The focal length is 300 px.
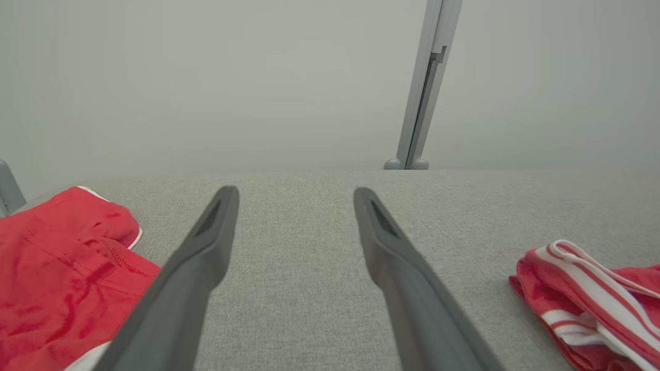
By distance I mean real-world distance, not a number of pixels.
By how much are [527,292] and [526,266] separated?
0.064 feet

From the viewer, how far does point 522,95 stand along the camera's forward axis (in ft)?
2.304

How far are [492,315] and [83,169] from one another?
0.852 metres

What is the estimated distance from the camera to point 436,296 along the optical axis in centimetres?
6.8

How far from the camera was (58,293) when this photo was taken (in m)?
0.198

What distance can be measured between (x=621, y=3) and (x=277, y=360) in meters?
0.898

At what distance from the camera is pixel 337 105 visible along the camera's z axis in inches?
26.14

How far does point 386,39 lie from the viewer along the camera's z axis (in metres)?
0.605

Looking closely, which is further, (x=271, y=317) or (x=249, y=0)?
(x=249, y=0)

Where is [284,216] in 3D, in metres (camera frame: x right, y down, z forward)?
(-0.050, 0.034, 0.326)

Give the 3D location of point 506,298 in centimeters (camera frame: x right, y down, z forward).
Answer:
(14.0, 9.0, 25.0)

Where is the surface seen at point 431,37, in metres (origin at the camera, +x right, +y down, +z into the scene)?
(0.205, -0.301, 0.616)

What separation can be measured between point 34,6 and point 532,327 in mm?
868

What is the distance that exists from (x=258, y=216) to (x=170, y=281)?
0.859 feet

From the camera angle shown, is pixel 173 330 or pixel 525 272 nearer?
pixel 173 330

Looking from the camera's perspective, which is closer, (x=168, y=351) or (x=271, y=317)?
(x=168, y=351)

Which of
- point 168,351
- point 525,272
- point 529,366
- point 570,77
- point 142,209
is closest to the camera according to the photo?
point 168,351

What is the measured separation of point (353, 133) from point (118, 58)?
0.520 m

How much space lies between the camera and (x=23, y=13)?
486 millimetres

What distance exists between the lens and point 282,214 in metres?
0.330

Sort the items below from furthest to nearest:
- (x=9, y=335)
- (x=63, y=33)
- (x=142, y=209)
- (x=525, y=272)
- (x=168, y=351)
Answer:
(x=63, y=33)
(x=142, y=209)
(x=525, y=272)
(x=9, y=335)
(x=168, y=351)

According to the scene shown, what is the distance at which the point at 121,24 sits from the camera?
525 millimetres

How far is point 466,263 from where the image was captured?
0.920 feet
